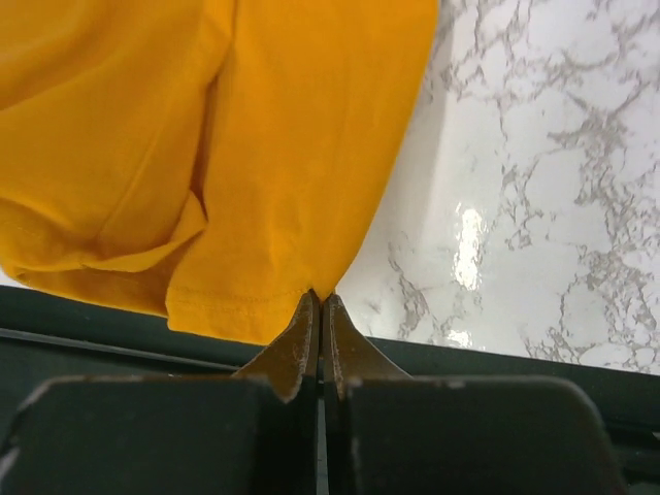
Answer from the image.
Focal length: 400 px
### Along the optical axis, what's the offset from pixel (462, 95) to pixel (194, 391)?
-165 mm

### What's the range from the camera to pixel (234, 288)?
218 mm

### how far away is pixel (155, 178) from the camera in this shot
208 mm

